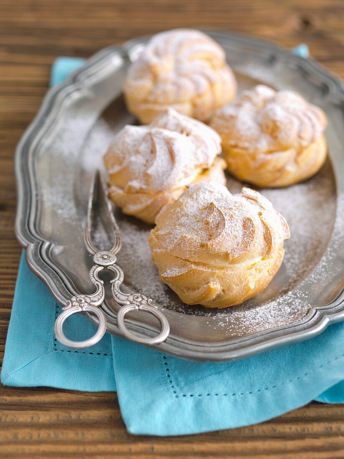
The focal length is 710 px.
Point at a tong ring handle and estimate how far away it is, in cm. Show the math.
Pixel: (86, 342)
Opposite edges: (54, 333), (105, 321)
Size in the image = √((105 - 54)² + (333 - 321)²) = 52 px
True size ≈ 2.9 cm
Distance = focal length × true size / size in the image = 710 × 2.9 / 52 = 39.6 cm
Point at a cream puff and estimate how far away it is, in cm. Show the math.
Pixel: (217, 244)
Opposite edges: (152, 253), (289, 234)
Size in the image = √((289 - 152)² + (253 - 234)²) = 138 px
True size ≈ 8.4 cm
Distance = focal length × true size / size in the image = 710 × 8.4 / 138 = 43.2 cm
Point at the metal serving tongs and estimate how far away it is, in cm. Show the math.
Pixel: (115, 283)
Opposite edges: (95, 174), (125, 336)
Size in the image = √((125 - 95)² + (336 - 174)²) = 165 px
True size ≈ 9.7 cm
Distance = focal length × true size / size in the image = 710 × 9.7 / 165 = 41.7 cm
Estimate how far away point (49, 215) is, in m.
0.493
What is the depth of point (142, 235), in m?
0.500
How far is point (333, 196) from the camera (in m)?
0.528
